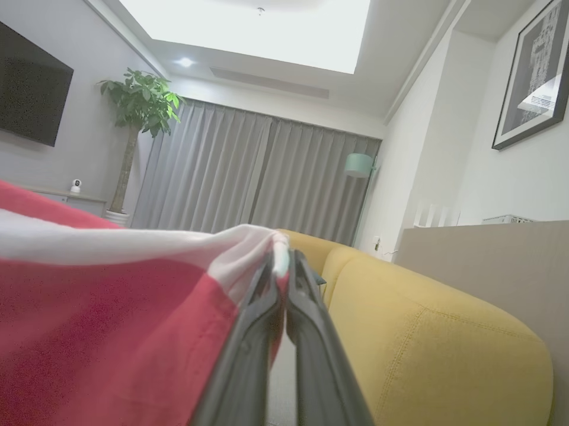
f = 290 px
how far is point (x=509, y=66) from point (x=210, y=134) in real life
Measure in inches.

Roughly 133 in

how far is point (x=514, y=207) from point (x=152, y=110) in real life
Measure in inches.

Roughly 136 in

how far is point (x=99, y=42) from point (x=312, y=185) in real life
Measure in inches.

Roughly 109 in

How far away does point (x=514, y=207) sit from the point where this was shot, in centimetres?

Roughly 123 cm

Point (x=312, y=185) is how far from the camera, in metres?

Roughly 3.93 m

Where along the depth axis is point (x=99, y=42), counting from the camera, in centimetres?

Roughly 294 cm

